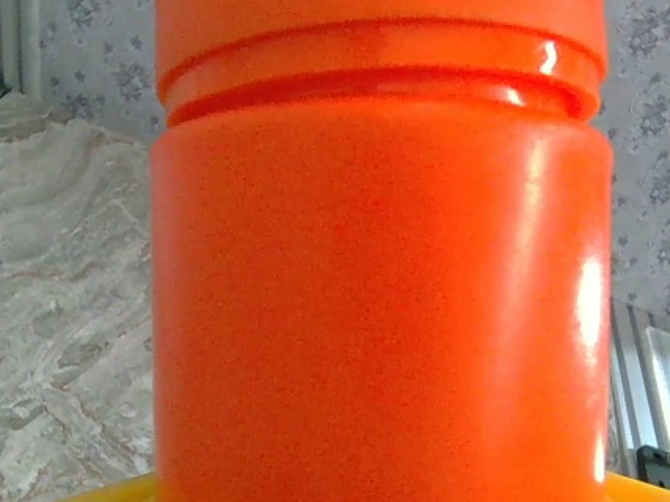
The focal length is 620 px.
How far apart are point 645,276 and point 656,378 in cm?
12.6

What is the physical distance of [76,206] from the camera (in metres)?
0.579

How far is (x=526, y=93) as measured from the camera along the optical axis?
54mm

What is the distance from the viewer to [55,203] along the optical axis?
57.3cm

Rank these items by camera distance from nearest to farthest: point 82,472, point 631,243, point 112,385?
point 82,472 → point 112,385 → point 631,243

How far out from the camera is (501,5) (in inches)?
2.00

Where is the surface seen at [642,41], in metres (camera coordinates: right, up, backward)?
(0.286, 0.195, -0.561)

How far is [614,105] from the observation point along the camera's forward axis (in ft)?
1.976

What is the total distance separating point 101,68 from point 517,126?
28.32 inches

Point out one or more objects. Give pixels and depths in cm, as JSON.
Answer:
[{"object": "orange bottle", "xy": [377, 333], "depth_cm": 5.0}]

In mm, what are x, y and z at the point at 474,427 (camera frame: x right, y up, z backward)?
(12, -15, -51)

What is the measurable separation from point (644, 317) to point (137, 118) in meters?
0.654

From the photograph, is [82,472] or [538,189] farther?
[82,472]

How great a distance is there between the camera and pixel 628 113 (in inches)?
23.83

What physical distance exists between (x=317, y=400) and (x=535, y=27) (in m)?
0.037

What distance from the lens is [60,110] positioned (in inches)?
26.27

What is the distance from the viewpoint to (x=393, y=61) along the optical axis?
0.050 meters

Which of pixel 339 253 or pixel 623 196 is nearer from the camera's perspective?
pixel 339 253
